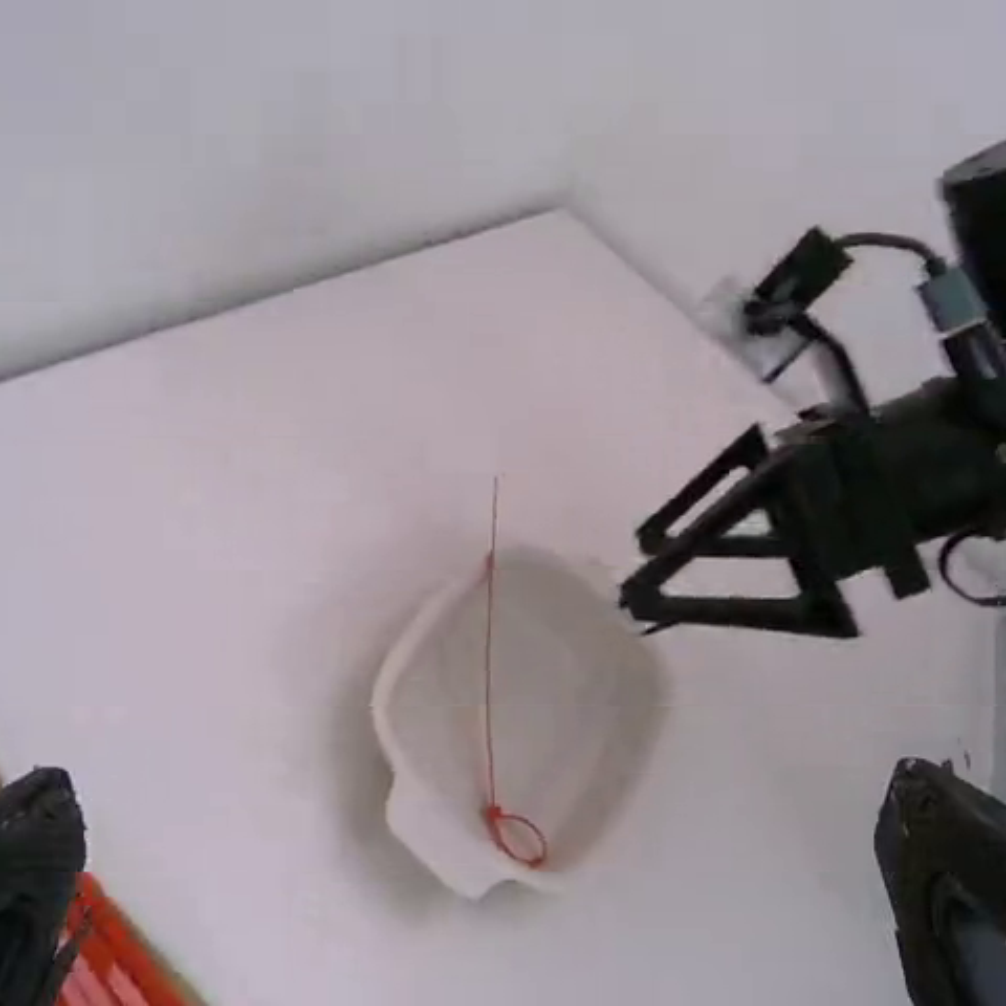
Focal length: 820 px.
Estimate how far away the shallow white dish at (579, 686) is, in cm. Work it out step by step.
True size ≈ 15.6 cm
Edges: (415, 621), (615, 821)
Size in pixels = √((615 − 415)² + (821 − 621)²) = 283 px
Distance from the camera = focal length × true size / size in pixels = 820 × 15.6 / 283 = 45.2 cm
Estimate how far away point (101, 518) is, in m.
0.41
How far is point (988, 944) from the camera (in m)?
0.08
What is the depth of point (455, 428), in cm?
59.9
